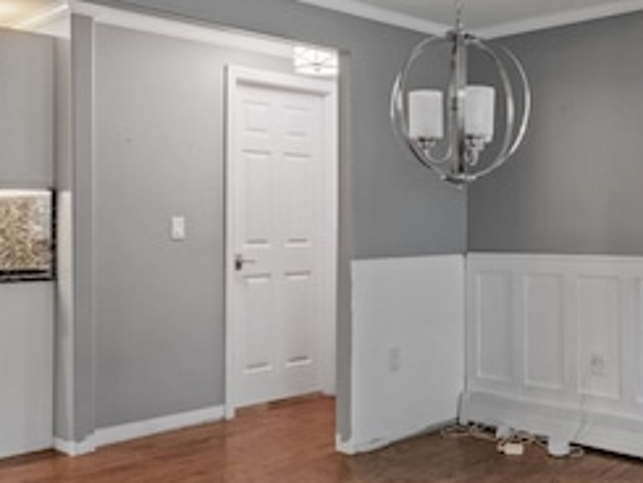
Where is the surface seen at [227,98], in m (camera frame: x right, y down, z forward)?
(-0.59, -0.93, 5.62)

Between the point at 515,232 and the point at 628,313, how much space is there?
2.97 ft

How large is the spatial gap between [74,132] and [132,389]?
1.53 metres

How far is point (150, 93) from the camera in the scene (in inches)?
209

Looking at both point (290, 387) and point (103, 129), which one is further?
point (290, 387)

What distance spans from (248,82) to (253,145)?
0.43 m

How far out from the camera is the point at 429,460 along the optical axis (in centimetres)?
457

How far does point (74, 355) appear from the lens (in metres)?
5.00

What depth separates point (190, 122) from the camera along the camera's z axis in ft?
18.0

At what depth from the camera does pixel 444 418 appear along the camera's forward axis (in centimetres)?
529

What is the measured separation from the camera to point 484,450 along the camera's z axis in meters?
4.75

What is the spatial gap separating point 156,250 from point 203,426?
3.75ft

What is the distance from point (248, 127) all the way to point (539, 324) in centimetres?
238

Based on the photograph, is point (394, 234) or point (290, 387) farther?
point (290, 387)

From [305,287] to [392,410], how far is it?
155 centimetres

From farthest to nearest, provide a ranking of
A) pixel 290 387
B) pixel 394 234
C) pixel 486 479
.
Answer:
pixel 290 387, pixel 394 234, pixel 486 479

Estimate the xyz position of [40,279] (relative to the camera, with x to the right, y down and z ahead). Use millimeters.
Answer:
(-1554, 210, 5109)

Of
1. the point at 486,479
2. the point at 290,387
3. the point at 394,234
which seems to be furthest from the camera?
the point at 290,387

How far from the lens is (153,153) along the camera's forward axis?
533 centimetres

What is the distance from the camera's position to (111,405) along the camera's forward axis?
5.18m

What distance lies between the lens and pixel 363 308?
15.9 ft

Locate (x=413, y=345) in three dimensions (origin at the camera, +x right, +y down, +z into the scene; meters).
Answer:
(0.57, 0.62, 5.11)

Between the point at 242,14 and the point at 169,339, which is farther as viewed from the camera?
the point at 169,339
